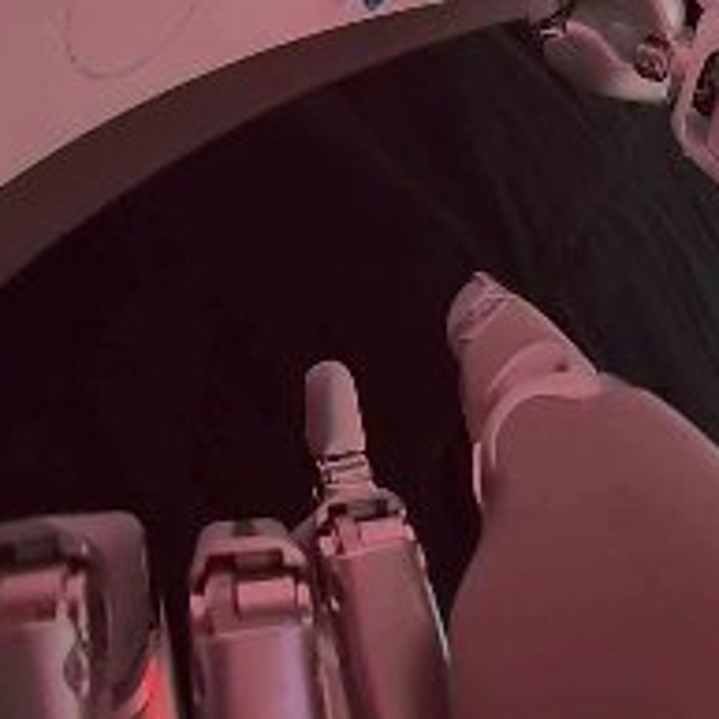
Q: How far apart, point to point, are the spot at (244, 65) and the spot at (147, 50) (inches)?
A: 4.1 in
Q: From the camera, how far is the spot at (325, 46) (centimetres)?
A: 35.2 cm
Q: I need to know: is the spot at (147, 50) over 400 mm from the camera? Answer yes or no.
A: no
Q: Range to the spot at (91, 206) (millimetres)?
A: 275 mm
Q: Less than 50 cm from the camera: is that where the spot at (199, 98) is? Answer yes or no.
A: yes
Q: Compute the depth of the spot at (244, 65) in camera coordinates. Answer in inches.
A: 11.8 in
